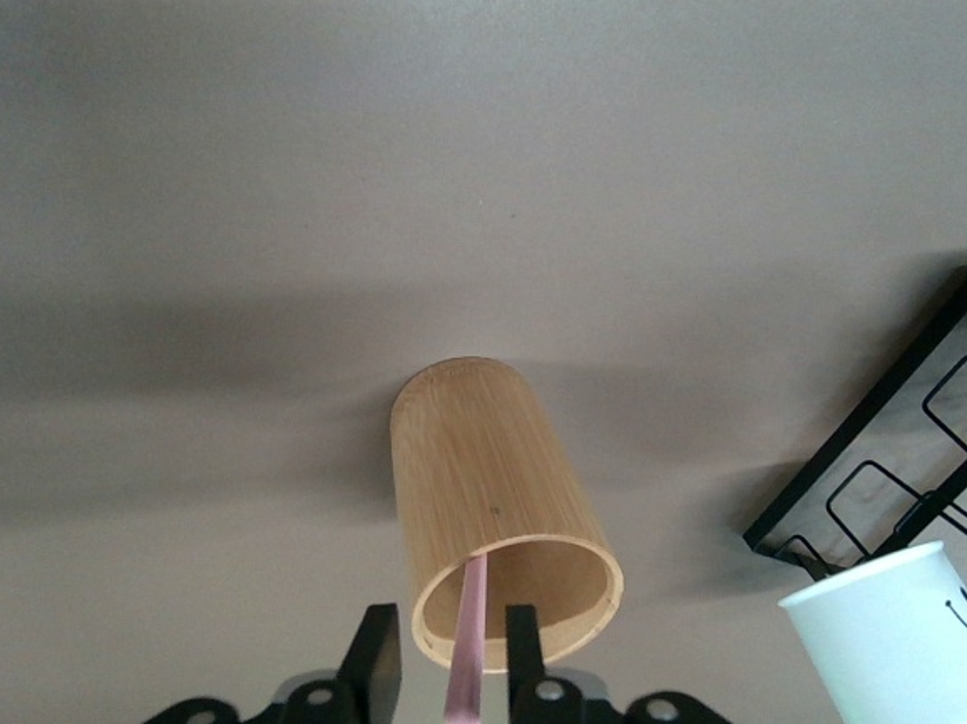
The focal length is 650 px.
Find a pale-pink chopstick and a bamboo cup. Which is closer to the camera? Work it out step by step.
Pale-pink chopstick: pixel (467, 657), depth ≈ 16.6 cm
Bamboo cup: pixel (492, 499), depth ≈ 24.0 cm
Depths: 16.6 < 24.0
Closer to the camera: pale-pink chopstick
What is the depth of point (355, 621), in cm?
42.2
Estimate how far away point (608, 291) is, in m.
0.323
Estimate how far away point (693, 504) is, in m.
0.424
